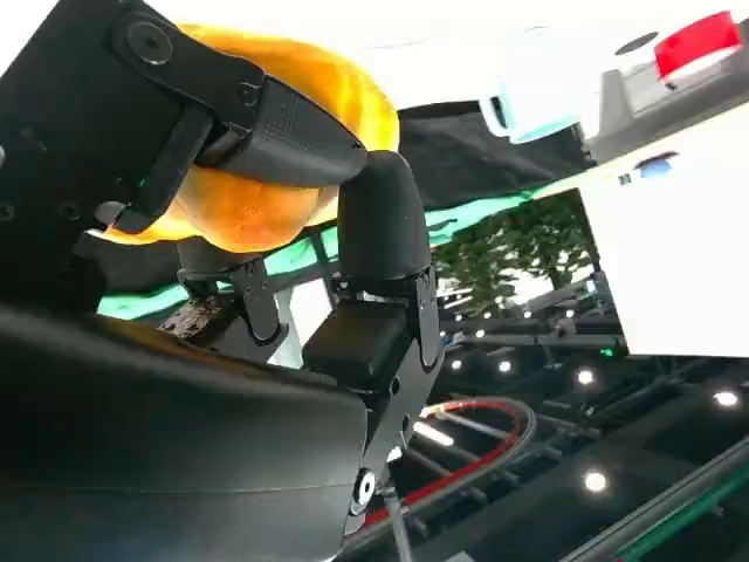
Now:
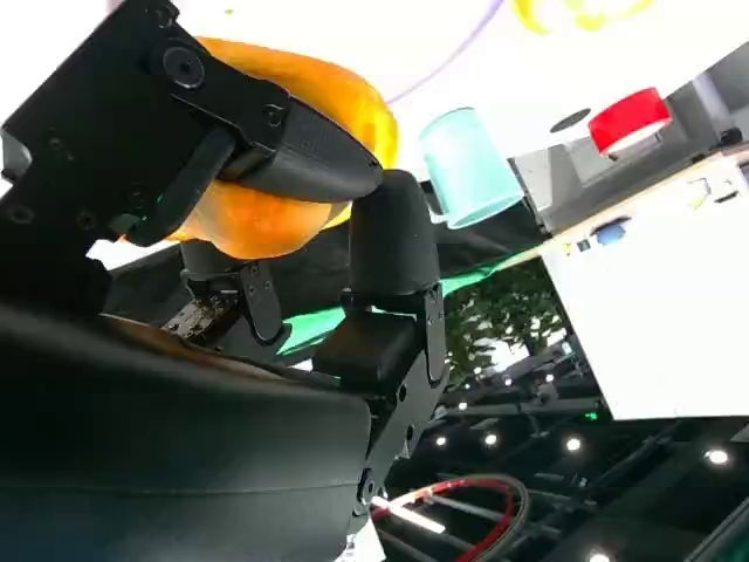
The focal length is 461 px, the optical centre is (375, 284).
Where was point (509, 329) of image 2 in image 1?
[536, 261]
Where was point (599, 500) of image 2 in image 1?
[603, 428]
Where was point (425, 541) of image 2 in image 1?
[433, 451]
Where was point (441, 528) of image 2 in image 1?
[450, 441]
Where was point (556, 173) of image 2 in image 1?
[608, 100]
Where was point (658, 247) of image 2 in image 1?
[703, 186]
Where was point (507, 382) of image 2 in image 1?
[526, 314]
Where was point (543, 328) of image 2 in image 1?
[570, 263]
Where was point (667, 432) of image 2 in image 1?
[679, 373]
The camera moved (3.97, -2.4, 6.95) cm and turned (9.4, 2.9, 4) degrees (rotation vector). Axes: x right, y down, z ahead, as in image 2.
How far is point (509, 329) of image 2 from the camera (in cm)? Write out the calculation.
Match in image 1: (536, 261)
Lens distortion: small
Without the rotation = (536, 261) rotated by (-9.4, -2.9, -4) degrees = (511, 326)
Parallax in y = 326 − 329 = -3 px, too small to triangulate
Depth by eye ≈ 463.9 cm
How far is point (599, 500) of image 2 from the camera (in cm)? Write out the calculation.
Match in image 1: (603, 428)
Lens distortion: small
Without the rotation = (603, 428) rotated by (-9.4, -2.9, -4) degrees = (601, 495)
Parallax in y = 495 − 500 = -5 px, too small to triangulate
Depth by eye ≈ 416.5 cm
